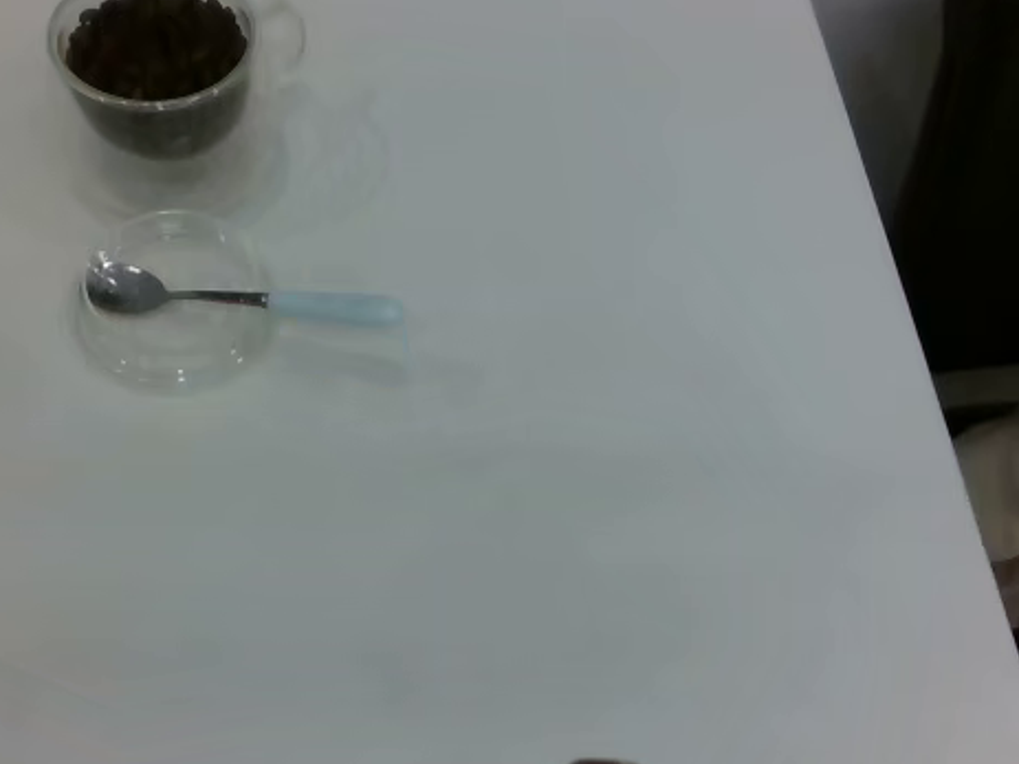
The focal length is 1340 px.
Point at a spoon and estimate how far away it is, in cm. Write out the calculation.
Location: (117, 287)
Edges: (86, 286), (398, 302)
Span in the image = sqrt((398 - 86)^2 + (302 - 286)^2) = 312 px
Physical span: about 13.3 cm
Distance from the camera = focal length * physical span / span in the image = 1340 * 13.3 / 312 = 57.1 cm
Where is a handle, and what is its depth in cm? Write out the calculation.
Location: (351, 309)
Edges: (269, 299), (404, 314)
Span in the image = sqrt((404 - 269)^2 + (314 - 299)^2) = 136 px
Physical span: about 5.9 cm
Distance from the camera = focal length * physical span / span in the image = 1340 * 5.9 / 136 = 58.1 cm
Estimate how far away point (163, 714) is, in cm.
48.0
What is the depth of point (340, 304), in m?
0.574
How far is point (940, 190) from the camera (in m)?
0.964
